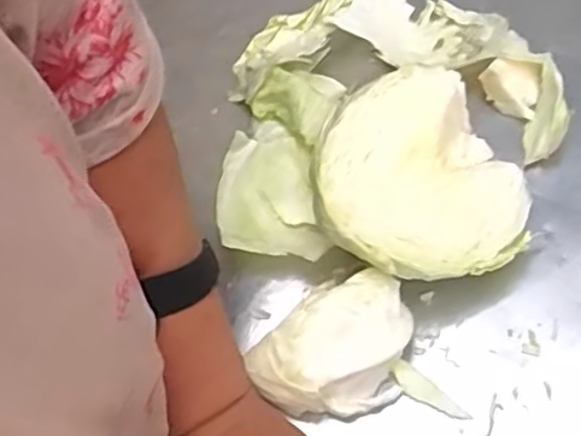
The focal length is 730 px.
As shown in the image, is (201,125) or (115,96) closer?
(115,96)

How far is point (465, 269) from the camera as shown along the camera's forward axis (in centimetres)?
41.3

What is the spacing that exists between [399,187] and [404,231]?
0.025m

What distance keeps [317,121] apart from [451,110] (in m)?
0.086

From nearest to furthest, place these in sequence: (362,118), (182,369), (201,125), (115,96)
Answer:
(115,96) < (182,369) < (362,118) < (201,125)

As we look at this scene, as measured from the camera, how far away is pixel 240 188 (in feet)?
1.560

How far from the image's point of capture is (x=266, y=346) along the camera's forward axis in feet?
1.325

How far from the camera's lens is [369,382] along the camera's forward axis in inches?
16.16

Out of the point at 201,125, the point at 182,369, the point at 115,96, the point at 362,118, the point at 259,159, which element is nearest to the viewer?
the point at 115,96

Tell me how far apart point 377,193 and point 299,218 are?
0.091 metres

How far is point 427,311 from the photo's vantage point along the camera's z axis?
17.58 inches

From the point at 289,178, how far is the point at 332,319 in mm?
119

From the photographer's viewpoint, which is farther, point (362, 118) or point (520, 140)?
point (520, 140)

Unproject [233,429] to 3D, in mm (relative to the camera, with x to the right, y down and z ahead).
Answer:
(-29, 107, 374)

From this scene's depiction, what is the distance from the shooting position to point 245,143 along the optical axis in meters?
0.471

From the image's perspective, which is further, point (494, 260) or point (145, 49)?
point (494, 260)

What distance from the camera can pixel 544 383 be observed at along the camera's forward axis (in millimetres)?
415

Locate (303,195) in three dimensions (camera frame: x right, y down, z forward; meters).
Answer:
(0.009, -0.015, 0.485)

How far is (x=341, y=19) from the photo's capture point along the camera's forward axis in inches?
20.96

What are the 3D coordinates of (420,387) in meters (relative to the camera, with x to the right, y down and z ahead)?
(0.075, 0.098, 0.420)

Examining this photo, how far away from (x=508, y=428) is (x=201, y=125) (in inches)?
11.56

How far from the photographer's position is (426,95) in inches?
16.57

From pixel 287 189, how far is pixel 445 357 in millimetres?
149
